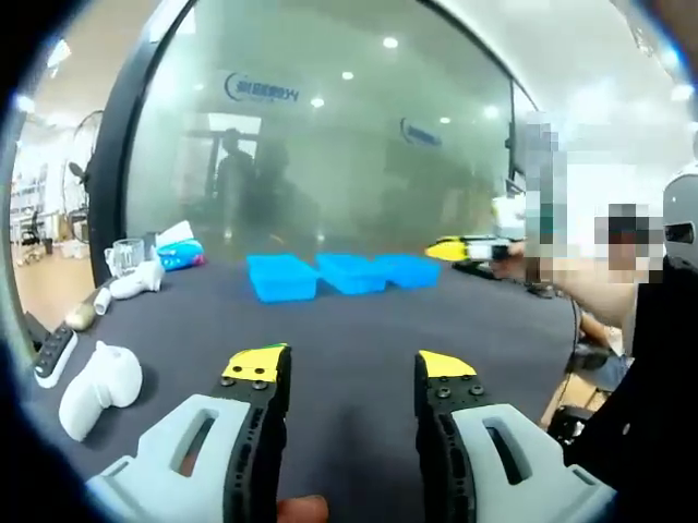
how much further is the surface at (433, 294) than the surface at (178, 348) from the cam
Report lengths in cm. 33.6 centimetres.
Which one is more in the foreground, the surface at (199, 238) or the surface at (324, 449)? The surface at (324, 449).
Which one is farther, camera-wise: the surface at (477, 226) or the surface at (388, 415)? The surface at (477, 226).
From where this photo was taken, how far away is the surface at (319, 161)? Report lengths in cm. 67.6 centimetres.
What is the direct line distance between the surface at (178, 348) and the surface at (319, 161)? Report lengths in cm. 62.8 centimetres.
